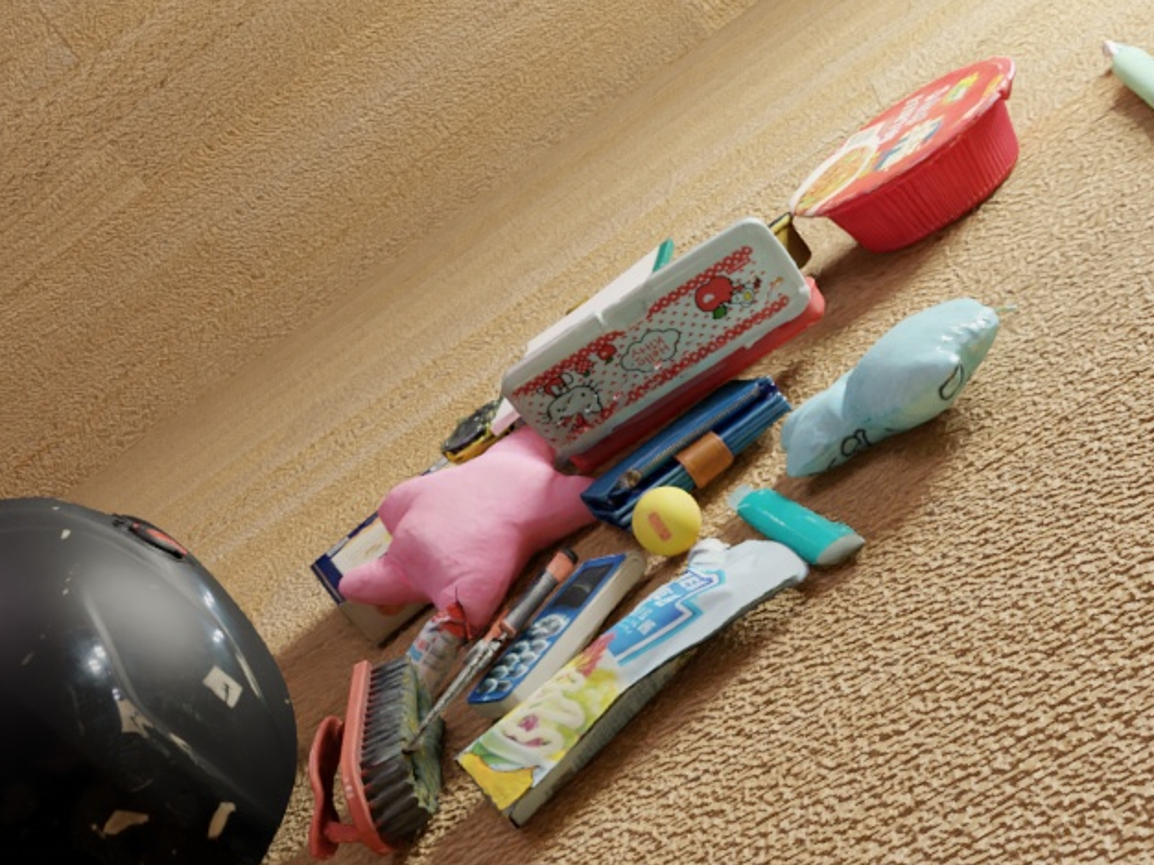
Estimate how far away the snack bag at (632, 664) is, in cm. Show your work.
Opposite edges: (484, 793), (773, 543)
Physical span across the line of sight ~ 19.3 cm
Span in pixels = sqrt((773 - 484)**2 + (793 - 543)**2) = 382 px
Focal length ~ 1690 px
Distance from the camera = focal length * physical span / span in pixels = 1690 * 19.3 / 382 = 85.4 cm
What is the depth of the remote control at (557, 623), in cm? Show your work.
Opposite edges: (635, 549), (482, 715)
Physical span across the line of sight ~ 12.9 cm
Span in pixels = sqrt((635 - 482)**2 + (715 - 549)**2) = 226 px
Distance from the camera = focal length * physical span / span in pixels = 1690 * 12.9 / 226 = 96.5 cm
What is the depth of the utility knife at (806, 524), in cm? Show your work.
Opposite edges: (734, 498), (853, 556)
Physical span across the line of sight ~ 7.1 cm
Span in pixels = sqrt((853 - 734)**2 + (556 - 498)**2) = 132 px
Distance from the camera = focal length * physical span / span in pixels = 1690 * 7.1 / 132 = 90.9 cm
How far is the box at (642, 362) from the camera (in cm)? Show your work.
Opposite edges: (519, 419), (793, 232)
Physical span across the line of sight ~ 21.7 cm
Span in pixels = sqrt((793 - 519)**2 + (419 - 232)**2) = 332 px
Distance from the camera = focal length * physical span / span in pixels = 1690 * 21.7 / 332 = 110.5 cm
